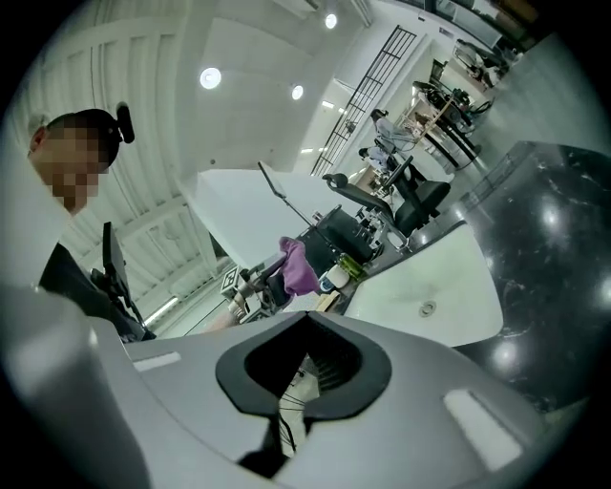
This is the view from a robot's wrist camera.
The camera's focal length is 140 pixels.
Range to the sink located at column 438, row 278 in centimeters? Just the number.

23

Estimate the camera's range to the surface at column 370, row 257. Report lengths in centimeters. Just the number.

195

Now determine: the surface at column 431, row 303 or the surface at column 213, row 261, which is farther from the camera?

surface at column 213, row 261

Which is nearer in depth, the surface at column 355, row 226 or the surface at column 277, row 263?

surface at column 277, row 263

